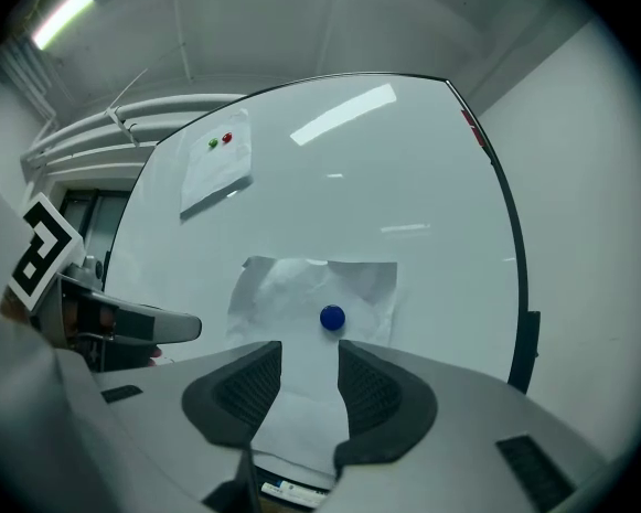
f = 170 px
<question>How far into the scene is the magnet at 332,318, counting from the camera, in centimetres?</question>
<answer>18.6 centimetres</answer>
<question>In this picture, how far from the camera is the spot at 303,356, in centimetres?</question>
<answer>18.7 centimetres</answer>
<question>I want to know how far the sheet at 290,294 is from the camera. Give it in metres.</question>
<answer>0.209 metres</answer>
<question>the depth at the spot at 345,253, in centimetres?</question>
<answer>21.0 centimetres</answer>
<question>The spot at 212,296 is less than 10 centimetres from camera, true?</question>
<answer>no</answer>
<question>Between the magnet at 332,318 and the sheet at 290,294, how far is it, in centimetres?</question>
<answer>6.2 centimetres</answer>
